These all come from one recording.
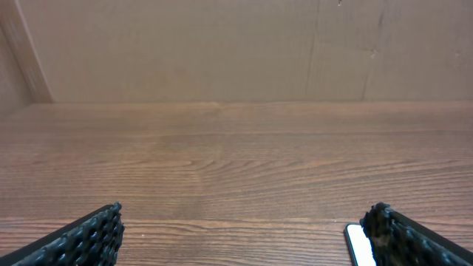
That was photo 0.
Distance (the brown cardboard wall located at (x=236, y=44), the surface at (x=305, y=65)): 0.174 meters
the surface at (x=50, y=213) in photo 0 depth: 0.310 meters
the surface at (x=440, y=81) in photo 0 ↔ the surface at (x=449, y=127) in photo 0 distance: 0.169 meters
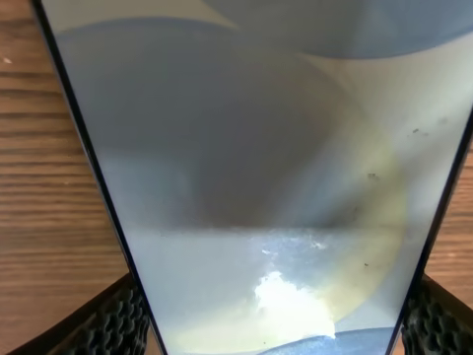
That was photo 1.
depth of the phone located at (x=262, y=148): 0.069 meters
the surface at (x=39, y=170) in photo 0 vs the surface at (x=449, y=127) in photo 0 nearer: the surface at (x=39, y=170) in photo 0
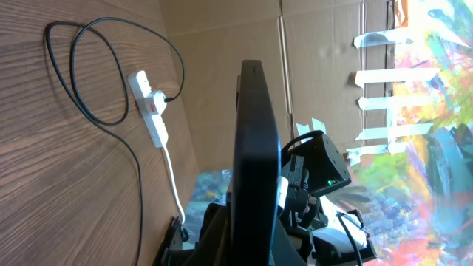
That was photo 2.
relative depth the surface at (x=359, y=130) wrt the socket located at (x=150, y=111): 0.464 meters
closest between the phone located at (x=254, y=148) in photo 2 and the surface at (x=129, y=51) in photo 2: the phone located at (x=254, y=148) in photo 2
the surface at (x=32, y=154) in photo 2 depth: 0.293 meters
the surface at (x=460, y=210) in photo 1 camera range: 0.108 meters
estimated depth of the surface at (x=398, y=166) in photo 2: 1.111 meters
